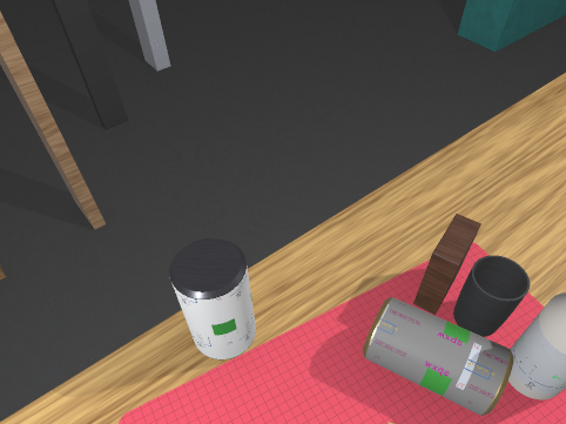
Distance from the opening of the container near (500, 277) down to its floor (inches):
2.7 inches
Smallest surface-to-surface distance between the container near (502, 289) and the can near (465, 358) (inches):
0.9 inches
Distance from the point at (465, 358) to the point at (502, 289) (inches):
4.7 inches
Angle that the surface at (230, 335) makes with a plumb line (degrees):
0°
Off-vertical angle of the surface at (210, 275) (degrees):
90°
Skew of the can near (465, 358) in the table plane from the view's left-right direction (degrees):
30°
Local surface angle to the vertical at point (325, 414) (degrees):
90°
